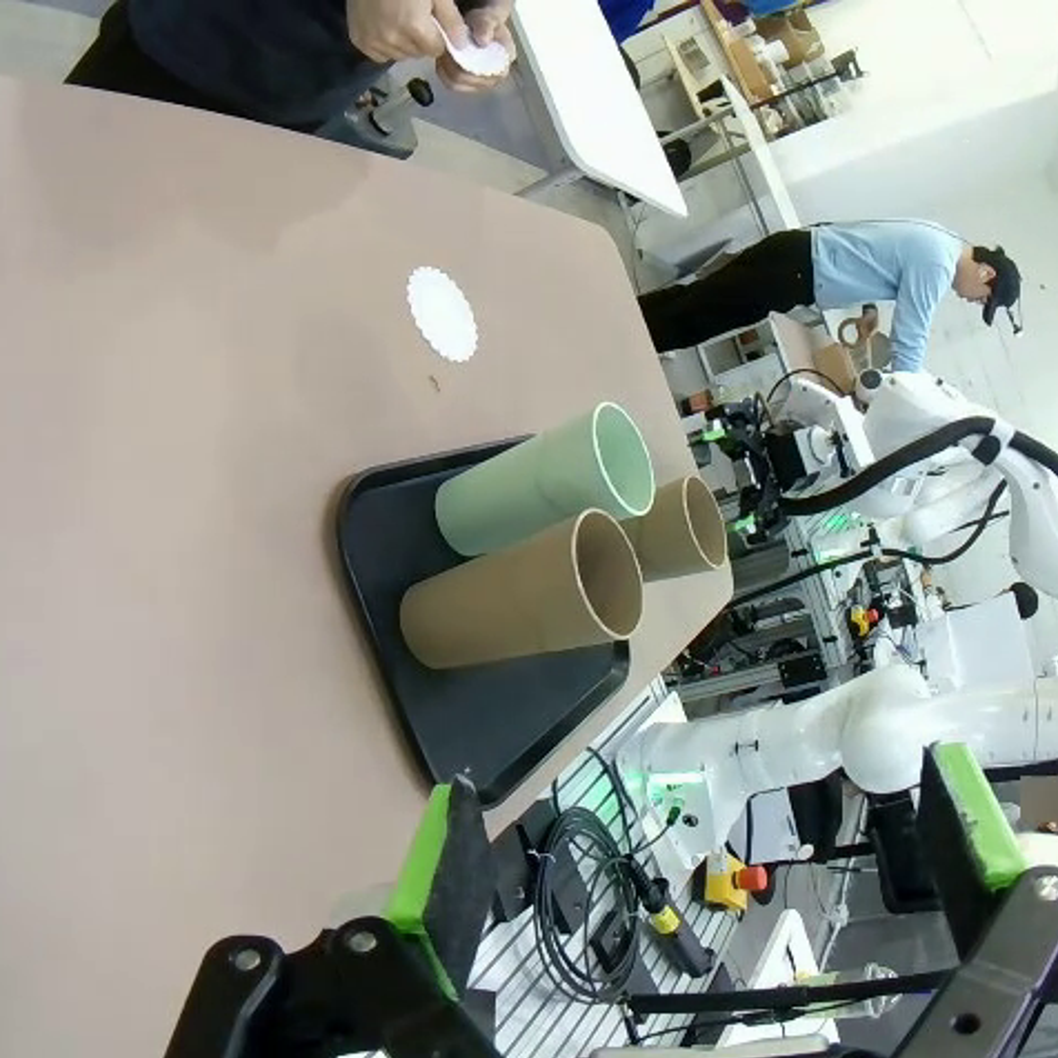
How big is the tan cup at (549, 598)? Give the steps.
Actual span ≈ 17.4 cm
Endpoints: (416, 655), (637, 561)
Span in the image = √((637 − 416)² + (655 − 561)²) = 240 px
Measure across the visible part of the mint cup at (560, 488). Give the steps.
Actual span ≈ 17.3 cm
Endpoints: (450, 545), (644, 447)
Span in the image = √((644 − 450)² + (545 − 447)²) = 217 px
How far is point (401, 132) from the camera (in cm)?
162.1
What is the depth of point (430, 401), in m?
0.660
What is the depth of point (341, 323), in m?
0.579
